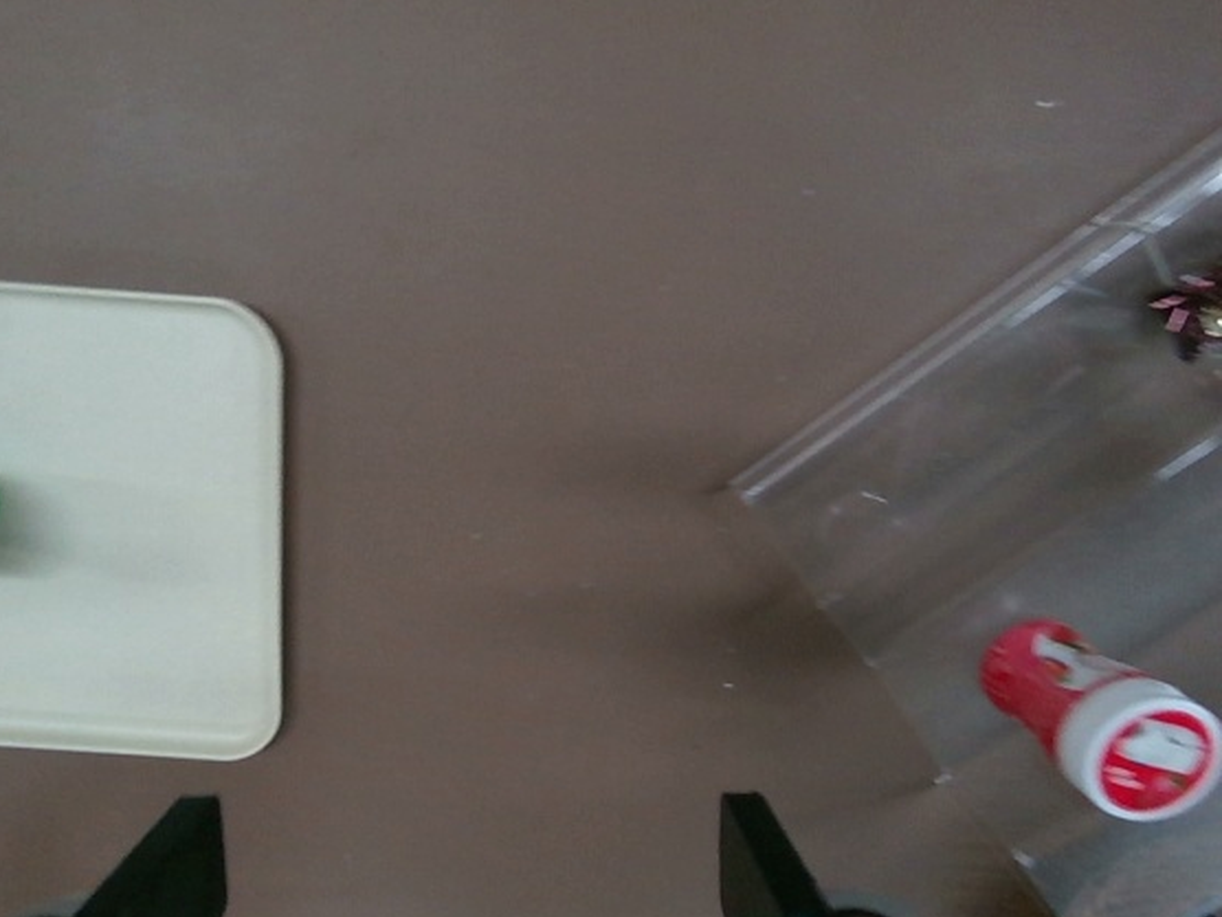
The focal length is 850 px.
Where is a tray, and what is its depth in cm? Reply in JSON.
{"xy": [146, 641], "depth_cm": 49.0}
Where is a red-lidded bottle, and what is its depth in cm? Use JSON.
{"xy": [1100, 726], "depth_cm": 32.5}
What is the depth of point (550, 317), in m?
0.45
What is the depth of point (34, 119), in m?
0.42
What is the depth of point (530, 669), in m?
0.50
